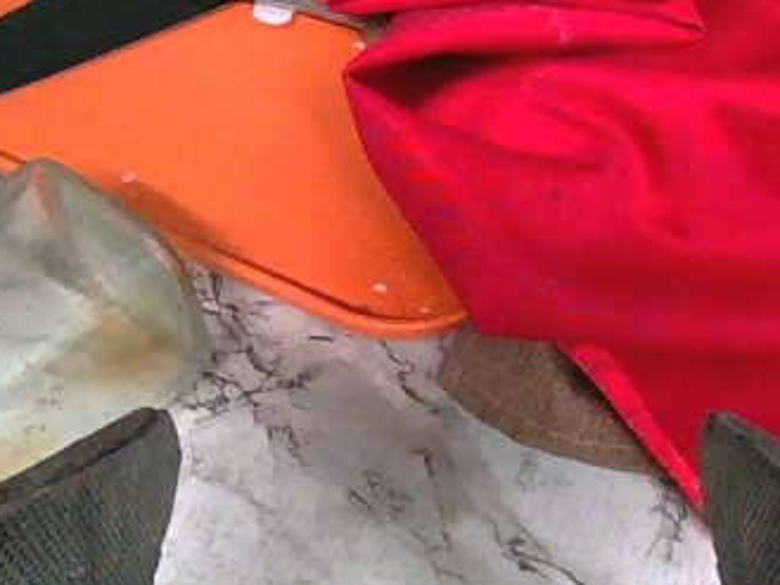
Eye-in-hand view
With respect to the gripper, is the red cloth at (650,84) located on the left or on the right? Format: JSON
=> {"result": "right"}
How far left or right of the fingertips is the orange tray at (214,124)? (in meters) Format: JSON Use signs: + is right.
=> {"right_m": -0.066}
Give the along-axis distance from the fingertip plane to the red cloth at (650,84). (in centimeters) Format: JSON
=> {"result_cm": 11.4}
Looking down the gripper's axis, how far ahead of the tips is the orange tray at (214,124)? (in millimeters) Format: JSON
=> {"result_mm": 152}
